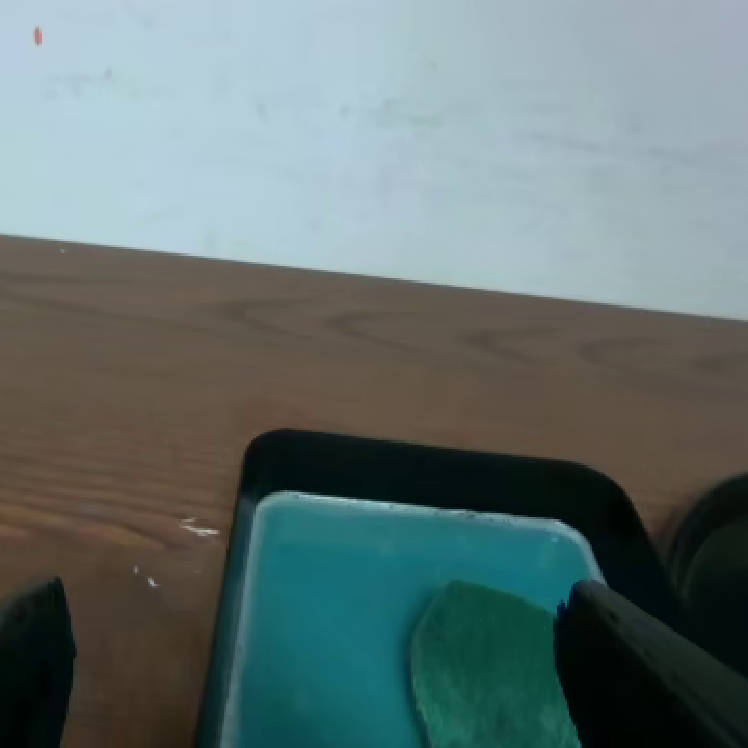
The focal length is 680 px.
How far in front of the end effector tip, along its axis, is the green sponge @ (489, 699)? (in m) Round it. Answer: Approx. 0.09 m.
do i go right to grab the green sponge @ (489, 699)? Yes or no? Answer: Yes.
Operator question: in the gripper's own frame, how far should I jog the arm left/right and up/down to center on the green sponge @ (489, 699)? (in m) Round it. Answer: Right by 0.06 m and down by 0.13 m.
